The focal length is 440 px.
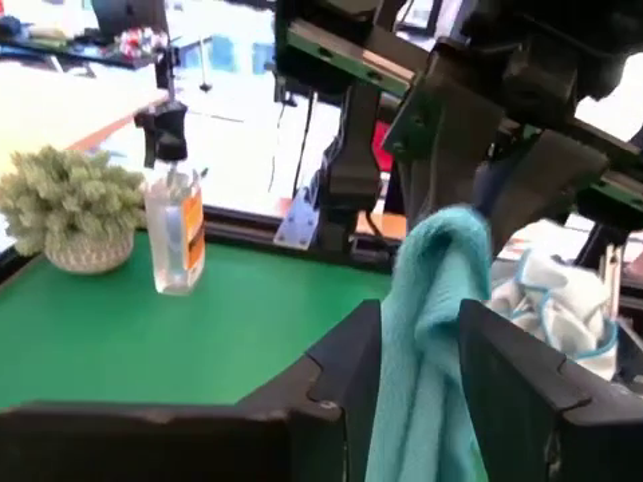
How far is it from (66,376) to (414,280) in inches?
16.63

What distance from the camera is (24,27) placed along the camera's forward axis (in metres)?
1.886

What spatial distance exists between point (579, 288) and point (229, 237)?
45.3 cm

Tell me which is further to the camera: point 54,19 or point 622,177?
point 54,19

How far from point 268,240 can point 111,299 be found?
20.9cm

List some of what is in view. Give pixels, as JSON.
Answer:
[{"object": "hanging towel", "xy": [437, 308]}]

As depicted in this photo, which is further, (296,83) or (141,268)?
(141,268)

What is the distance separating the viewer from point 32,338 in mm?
469

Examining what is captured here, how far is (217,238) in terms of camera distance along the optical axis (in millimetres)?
635

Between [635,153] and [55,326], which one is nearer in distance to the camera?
[635,153]

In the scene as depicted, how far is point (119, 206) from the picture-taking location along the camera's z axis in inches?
20.45

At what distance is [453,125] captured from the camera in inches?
5.55

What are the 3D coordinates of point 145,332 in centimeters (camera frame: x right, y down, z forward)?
(-18.9, 9.9, 48.8)

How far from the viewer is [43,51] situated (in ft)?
6.045

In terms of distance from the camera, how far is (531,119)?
154 millimetres

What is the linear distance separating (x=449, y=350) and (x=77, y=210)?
1.569ft

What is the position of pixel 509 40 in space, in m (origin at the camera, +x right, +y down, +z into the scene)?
(0.065, -0.069, 0.143)

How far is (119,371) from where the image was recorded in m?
0.443
